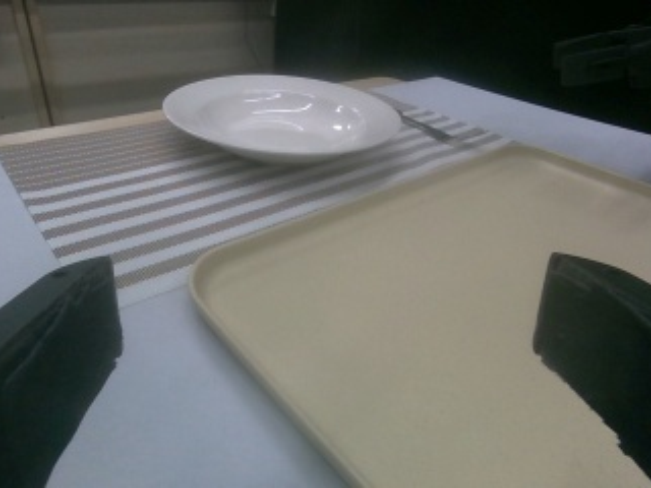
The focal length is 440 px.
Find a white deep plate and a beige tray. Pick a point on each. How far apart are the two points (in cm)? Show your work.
White deep plate: pixel (283, 118), depth ≈ 45.6 cm
Beige tray: pixel (371, 301), depth ≈ 23.8 cm
Offset across the image ≈ 16.7 cm
Depth offset = 45.6 - 23.8 = 21.8 cm
Straight-line distance = sqrt(offset across the image^2 + depth offset^2) = sqrt(16.7^2 + 21.8^2) = 27.5 cm
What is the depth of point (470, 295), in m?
0.248
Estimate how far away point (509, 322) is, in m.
0.233
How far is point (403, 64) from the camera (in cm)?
115.1
